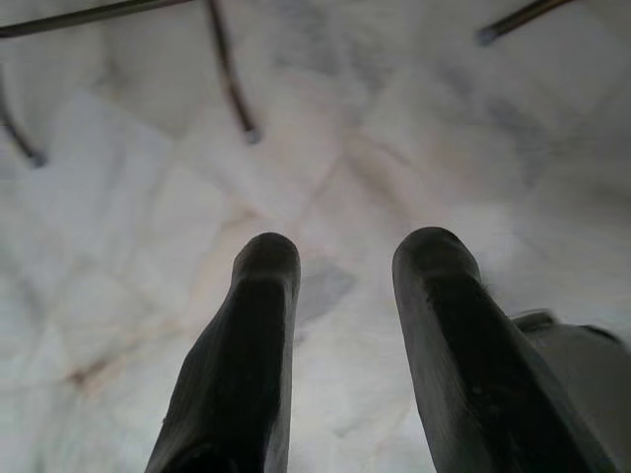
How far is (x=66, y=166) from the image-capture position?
78.7 cm

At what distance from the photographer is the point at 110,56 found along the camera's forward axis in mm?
781

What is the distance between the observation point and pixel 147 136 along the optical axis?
0.756 meters

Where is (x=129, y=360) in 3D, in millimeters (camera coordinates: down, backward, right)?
(225, -747, -340)

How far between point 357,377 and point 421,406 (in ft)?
1.912

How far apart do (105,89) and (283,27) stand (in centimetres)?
36.6

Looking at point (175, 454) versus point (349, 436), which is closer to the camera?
point (175, 454)

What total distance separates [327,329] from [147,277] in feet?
1.128

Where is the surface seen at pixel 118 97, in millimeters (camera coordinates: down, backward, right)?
(-266, -773, -373)

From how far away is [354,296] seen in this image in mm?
629

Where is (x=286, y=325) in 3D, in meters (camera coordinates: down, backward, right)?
(0.015, -0.071, -0.005)

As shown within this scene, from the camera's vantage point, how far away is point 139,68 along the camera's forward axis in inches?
30.22

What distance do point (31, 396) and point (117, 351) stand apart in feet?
0.719

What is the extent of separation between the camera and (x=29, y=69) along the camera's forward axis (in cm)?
81.6

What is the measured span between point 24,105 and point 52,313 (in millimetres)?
417

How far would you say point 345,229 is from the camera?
0.629 metres

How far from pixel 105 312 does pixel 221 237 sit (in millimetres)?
277

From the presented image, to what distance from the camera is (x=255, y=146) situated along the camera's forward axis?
68.4cm

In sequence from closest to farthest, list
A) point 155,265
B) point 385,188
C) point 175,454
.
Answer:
point 175,454 < point 385,188 < point 155,265

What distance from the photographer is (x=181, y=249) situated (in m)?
0.720

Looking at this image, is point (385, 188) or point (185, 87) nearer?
point (385, 188)

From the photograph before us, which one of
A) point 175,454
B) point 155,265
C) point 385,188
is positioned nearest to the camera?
point 175,454
